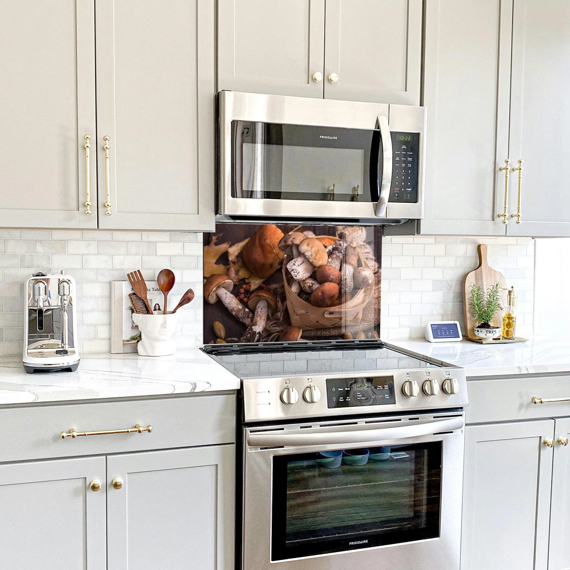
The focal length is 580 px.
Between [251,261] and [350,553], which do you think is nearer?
[350,553]

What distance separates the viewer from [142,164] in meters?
2.03

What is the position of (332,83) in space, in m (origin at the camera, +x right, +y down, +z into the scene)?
(0.18, -0.77, 2.22)

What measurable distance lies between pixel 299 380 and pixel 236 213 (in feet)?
2.11

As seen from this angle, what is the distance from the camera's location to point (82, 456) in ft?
5.74

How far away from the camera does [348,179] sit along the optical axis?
2.23m

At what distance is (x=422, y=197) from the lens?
7.61 ft

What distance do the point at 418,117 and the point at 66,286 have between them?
146cm

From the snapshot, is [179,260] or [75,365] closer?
[75,365]

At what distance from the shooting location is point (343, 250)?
2607mm

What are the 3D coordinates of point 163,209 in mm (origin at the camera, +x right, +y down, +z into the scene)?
(-429, -268, 2057)

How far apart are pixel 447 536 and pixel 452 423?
0.41m

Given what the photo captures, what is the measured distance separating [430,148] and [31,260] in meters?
1.63

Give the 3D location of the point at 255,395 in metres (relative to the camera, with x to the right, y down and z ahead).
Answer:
(-0.09, 0.35, 1.84)

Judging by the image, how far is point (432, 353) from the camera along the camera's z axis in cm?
242

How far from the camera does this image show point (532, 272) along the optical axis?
2.95 meters

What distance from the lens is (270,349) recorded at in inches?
97.7

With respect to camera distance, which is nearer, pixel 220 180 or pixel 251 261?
pixel 220 180

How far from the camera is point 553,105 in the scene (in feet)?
8.17

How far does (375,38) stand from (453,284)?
1.20 metres

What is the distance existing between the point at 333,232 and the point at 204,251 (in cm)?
58
